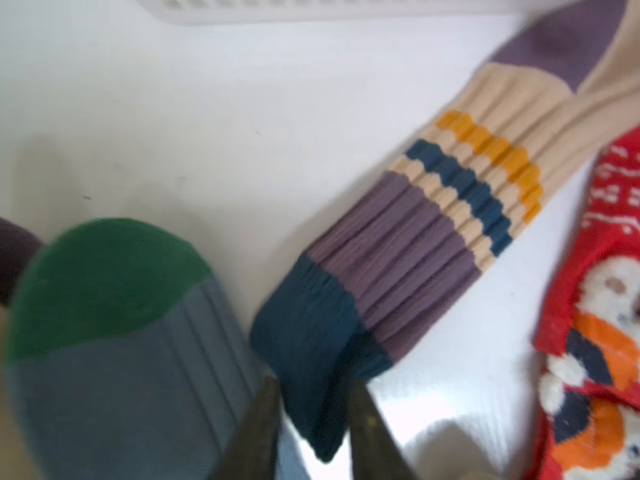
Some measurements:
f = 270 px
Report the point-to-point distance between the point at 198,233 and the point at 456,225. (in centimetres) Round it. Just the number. 12
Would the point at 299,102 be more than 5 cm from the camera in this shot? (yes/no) Yes.
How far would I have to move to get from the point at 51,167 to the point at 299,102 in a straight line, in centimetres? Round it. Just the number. 11
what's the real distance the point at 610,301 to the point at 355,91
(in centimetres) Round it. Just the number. 14
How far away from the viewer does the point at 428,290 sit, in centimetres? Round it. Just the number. 12
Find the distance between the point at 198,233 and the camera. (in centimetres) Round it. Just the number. 12
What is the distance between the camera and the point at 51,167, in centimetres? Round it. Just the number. 11
